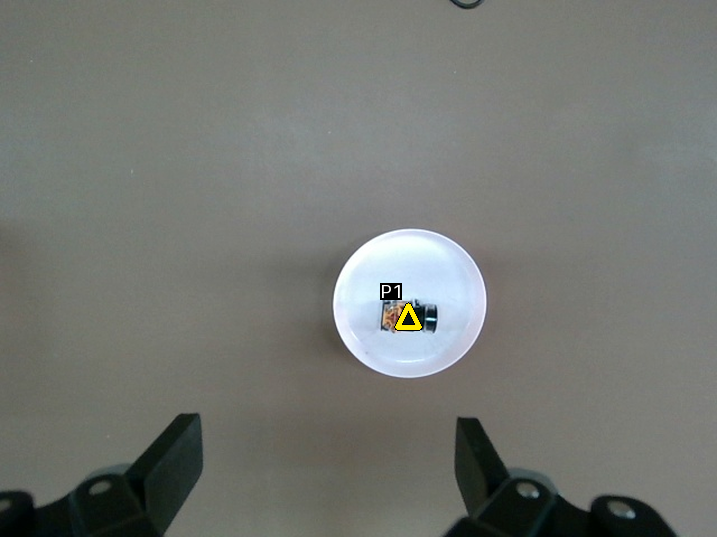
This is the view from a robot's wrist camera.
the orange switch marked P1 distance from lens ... 0.51 metres.
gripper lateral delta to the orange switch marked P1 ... Right by 0.07 metres.
